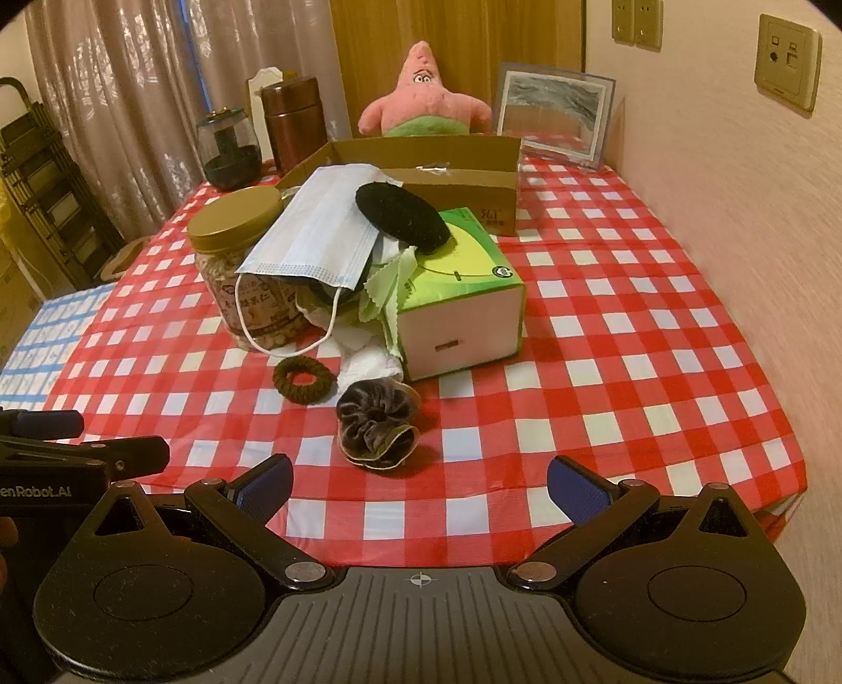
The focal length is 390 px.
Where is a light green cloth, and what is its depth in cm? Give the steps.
Location: (384, 290)
Opposite edges: (360, 294), (402, 301)
Size in the image = √((402 - 360)² + (301 - 294)²) = 43 px
Actual size ≈ 2.9 cm
Depth = focal length · actual size / size in the image = 390 · 2.9 / 43 = 26.3 cm
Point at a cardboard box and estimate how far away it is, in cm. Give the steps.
Location: (460, 317)
Opposite edges: (398, 303), (517, 275)
Size in the image = √((517 - 398)² + (303 - 275)²) = 122 px
Actual size ≈ 8.6 cm
Depth = focal length · actual size / size in the image = 390 · 8.6 / 122 = 27.5 cm
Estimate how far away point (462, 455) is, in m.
0.271
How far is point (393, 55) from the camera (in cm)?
60.0
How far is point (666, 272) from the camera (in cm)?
38.5
